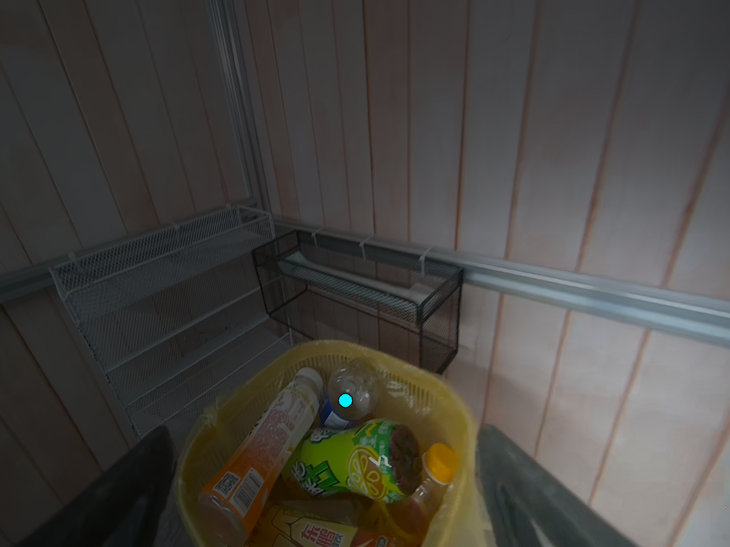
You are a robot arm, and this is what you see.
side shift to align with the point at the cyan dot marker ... Right: 31 mm.
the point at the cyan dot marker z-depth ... 389 mm.
